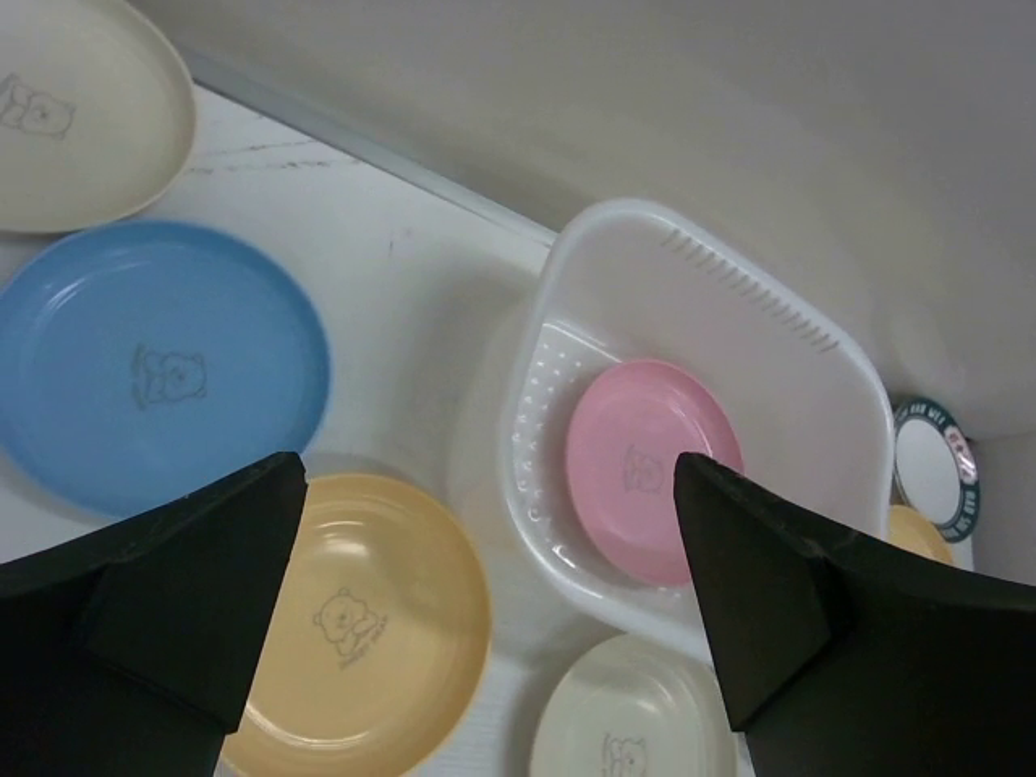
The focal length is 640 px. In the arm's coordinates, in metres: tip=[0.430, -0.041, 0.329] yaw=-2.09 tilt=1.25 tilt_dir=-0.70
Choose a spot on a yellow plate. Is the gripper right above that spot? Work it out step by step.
Yellow plate: at (376, 651)
Where the gripper would land: (292, 557)
Gap right in the image ~ 0.061 m
Gap up in the image ~ -0.060 m
Image right, in the arm's axes = (cos(yaw), sin(yaw)) = (cos(-2.09), sin(-2.09)) = (-0.496, -0.868)
Image up, in the arm's axes = (-sin(yaw), cos(yaw)) = (0.868, -0.496)
Move = gap right * image right + gap up * image up = 0.061 * (-0.496, -0.868) + (-0.060) * (0.868, -0.496) = (-0.082, -0.023) m
Goal = tip + move = (0.430, -0.041) + (-0.082, -0.023) = (0.348, -0.064) m
Length of the move = sqrt((-0.082)**2 + (-0.023)**2) = 0.085 m
Lined up (within 0.02 m)? 0.085 >= 0.02, so no
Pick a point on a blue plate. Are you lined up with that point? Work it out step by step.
Blue plate: at (167, 363)
Where the gripper would land: (292, 557)
Gap right in the image ~ -0.091 m
Gap up in the image ~ 0.121 m
Image right, in the arm's axes = (cos(yaw), sin(yaw)) = (cos(-2.09), sin(-2.09)) = (-0.496, -0.868)
Image up, in the arm's axes = (-sin(yaw), cos(yaw)) = (0.868, -0.496)
Move = gap right * image right + gap up * image up = -0.091 * (-0.496, -0.868) + 0.121 * (0.868, -0.496) = (0.150, 0.019) m
Goal = tip + move = (0.430, -0.041) + (0.150, 0.019) = (0.580, -0.022) m
Length of the move = sqrt(0.150**2 + 0.019**2) = 0.151 m
Lined up (within 0.02 m)? 0.151 >= 0.02, so no
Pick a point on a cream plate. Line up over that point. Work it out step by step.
Cream plate: at (99, 112)
Where the gripper would land: (292, 557)
Gap right in the image ~ -0.158 m
Gap up in the image ~ 0.290 m
Image right, in the arm's axes = (cos(yaw), sin(yaw)) = (cos(-2.09), sin(-2.09)) = (-0.496, -0.868)
Image up, in the arm's axes = (-sin(yaw), cos(yaw)) = (0.868, -0.496)
Move = gap right * image right + gap up * image up = -0.158 * (-0.496, -0.868) + 0.290 * (0.868, -0.496) = (0.330, -0.007) m
Goal = tip + move = (0.430, -0.041) + (0.330, -0.007) = (0.760, -0.048) m
Length of the move = sqrt(0.330**2 + (-0.007)**2) = 0.330 m
Lined up to begin with (within 0.02 m)? 0.330 >= 0.02, so no
